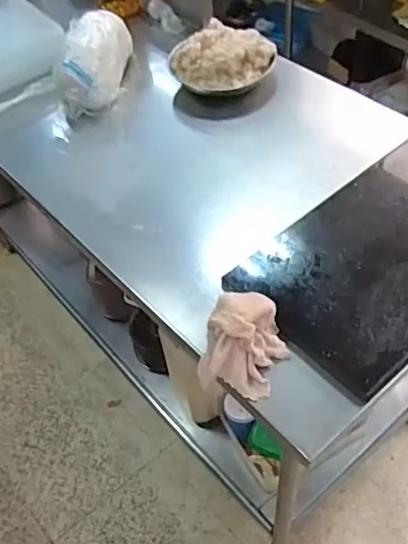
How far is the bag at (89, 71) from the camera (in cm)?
121.0
